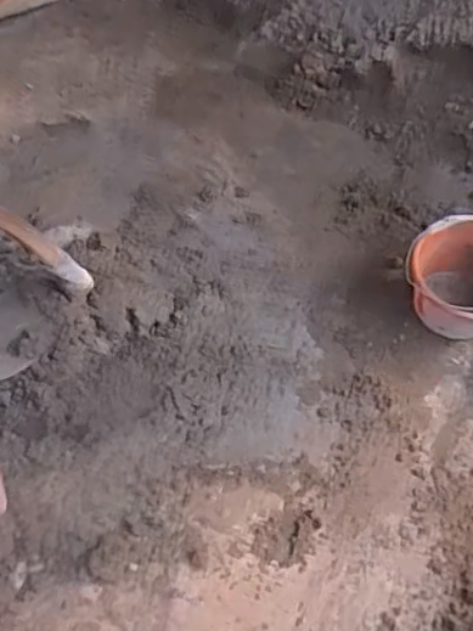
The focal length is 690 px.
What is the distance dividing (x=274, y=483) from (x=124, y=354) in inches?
14.21

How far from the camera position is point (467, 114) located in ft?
5.505

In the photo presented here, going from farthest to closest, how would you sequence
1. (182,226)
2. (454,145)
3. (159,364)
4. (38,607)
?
(454,145) > (182,226) > (159,364) > (38,607)

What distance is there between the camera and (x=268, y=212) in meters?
1.563

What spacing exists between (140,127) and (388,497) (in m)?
1.044

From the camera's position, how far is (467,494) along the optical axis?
1252 millimetres

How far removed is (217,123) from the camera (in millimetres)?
1685

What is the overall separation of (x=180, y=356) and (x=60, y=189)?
544mm

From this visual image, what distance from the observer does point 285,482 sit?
1242 mm

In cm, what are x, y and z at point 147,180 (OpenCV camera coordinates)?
(-21.0, -31.8, 159.4)

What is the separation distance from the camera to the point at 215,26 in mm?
1902

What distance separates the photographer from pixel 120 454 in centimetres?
119.6

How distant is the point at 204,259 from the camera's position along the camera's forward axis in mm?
1448

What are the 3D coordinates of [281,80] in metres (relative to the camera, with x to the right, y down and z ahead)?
(0.114, -0.604, 1.761)

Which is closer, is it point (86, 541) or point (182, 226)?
point (86, 541)

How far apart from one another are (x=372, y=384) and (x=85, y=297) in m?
0.582

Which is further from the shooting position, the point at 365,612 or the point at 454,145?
the point at 454,145

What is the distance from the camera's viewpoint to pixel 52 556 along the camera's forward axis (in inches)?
43.67

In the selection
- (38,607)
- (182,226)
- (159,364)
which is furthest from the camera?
(182,226)

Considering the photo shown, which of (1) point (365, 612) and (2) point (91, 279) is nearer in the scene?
(1) point (365, 612)

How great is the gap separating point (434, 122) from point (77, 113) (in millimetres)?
883

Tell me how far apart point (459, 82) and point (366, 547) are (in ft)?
3.609

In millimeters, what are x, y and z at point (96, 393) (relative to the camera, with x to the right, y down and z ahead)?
(-259, 143, 1256)
